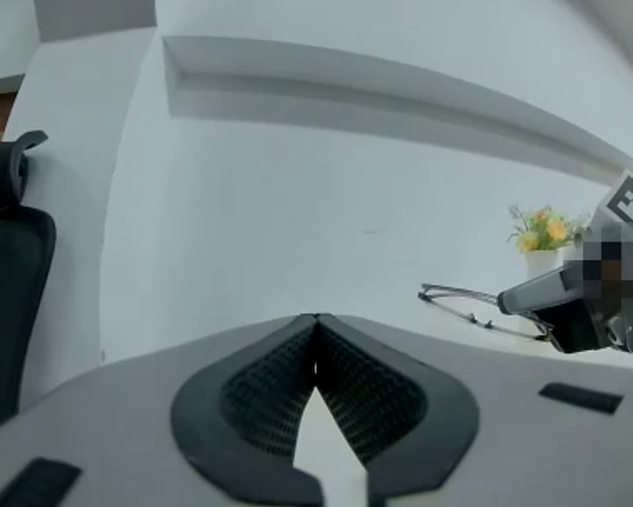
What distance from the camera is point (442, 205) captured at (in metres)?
0.743

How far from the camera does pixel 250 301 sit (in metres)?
0.650

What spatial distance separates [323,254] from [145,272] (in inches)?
18.10

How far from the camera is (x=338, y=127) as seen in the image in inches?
26.15

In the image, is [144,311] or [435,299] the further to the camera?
[435,299]

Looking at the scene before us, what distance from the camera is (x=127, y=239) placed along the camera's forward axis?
47.6 centimetres

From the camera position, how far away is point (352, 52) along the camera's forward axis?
494 millimetres

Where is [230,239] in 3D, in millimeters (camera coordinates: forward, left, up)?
(631, 220, 31)

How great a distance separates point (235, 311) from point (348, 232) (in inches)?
14.25

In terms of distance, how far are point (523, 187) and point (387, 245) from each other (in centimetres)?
67.4

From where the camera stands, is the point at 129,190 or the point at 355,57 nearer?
the point at 129,190

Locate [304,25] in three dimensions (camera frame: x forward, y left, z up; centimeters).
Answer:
(46.3, 3.1, 56.3)

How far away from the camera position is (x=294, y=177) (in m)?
0.650

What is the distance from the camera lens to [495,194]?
0.789 m

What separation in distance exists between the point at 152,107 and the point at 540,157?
4.799ft

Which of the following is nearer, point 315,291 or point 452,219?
point 315,291

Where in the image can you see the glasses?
(478, 309)

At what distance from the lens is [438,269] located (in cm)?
75.1
